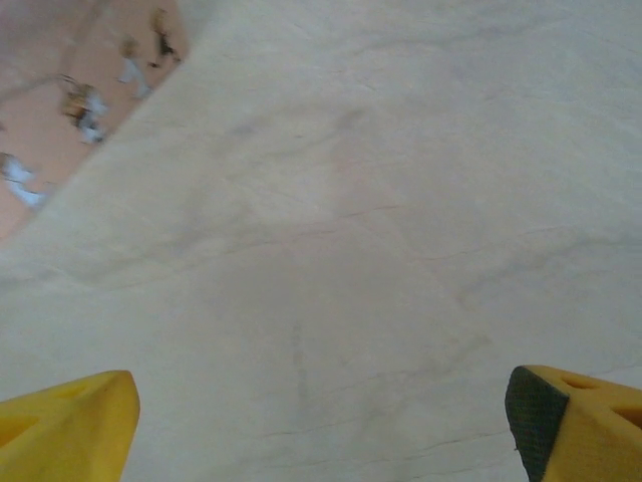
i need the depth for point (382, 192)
Approximately 0.223 meters.
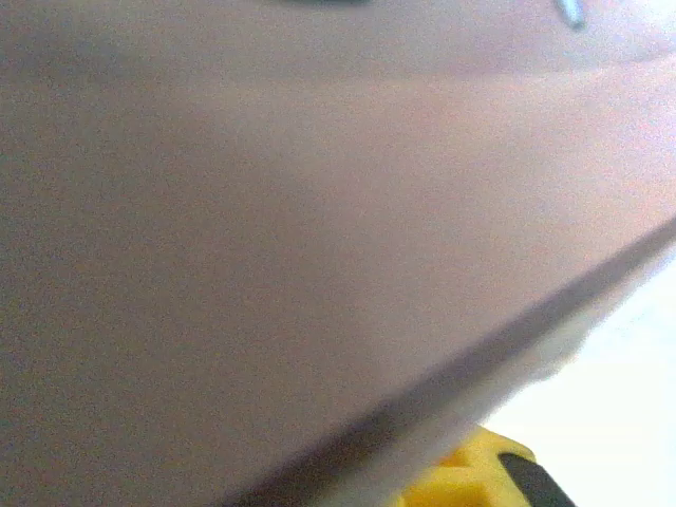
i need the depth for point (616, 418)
Approximately 0.177 meters.
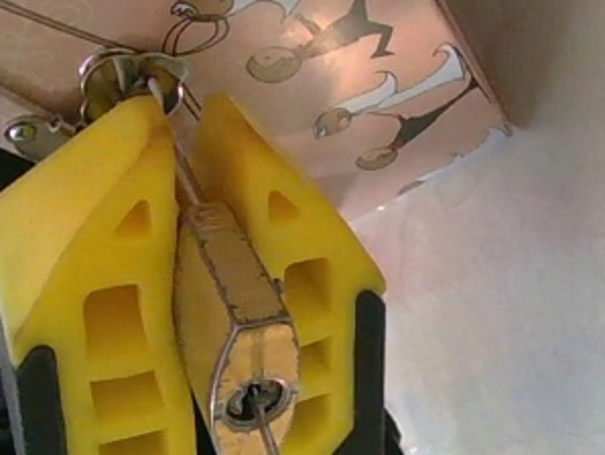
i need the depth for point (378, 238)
Approximately 0.441 meters.
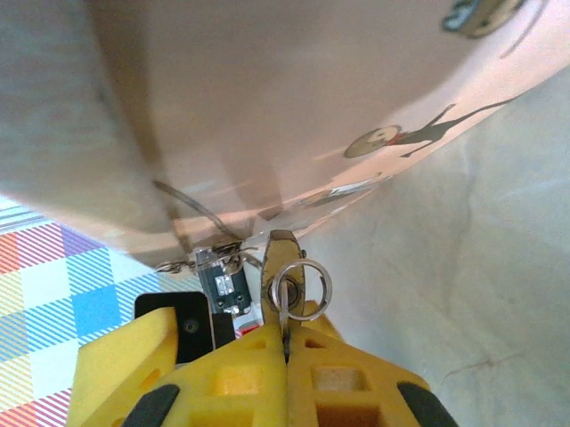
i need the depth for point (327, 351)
Approximately 0.075 meters.
